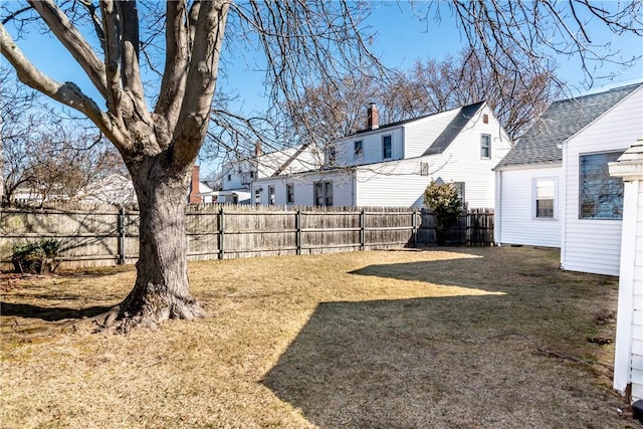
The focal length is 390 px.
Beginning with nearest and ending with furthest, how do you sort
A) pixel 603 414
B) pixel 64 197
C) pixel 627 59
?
pixel 603 414
pixel 627 59
pixel 64 197

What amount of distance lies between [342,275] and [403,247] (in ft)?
24.4

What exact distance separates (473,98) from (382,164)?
13.5 meters

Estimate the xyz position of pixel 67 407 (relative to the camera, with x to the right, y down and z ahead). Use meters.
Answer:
(-2.04, 1.55, 3.14)

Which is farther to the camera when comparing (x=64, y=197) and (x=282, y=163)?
(x=64, y=197)

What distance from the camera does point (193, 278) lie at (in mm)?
8766

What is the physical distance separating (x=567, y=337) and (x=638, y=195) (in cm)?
233

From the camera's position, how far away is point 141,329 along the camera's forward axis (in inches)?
194

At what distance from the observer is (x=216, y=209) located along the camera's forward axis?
477 inches

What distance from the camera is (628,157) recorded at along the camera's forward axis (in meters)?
3.45

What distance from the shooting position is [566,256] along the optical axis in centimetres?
990

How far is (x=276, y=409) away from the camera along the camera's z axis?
123 inches

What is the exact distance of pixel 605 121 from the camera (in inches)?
356

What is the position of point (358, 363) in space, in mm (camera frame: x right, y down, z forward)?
(384, 1558, 4090)

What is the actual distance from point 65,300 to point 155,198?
2.94 meters

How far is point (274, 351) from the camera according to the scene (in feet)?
14.4

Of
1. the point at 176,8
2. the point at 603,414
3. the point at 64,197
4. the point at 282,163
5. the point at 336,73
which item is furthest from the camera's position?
the point at 64,197

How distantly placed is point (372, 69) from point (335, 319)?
3.67 metres

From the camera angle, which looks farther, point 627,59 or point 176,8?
point 176,8

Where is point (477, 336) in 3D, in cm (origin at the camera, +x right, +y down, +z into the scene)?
(198, 154, 494)

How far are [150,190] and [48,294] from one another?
3574 millimetres

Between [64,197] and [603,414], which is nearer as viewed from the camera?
[603,414]

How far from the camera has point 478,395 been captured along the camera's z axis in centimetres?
337
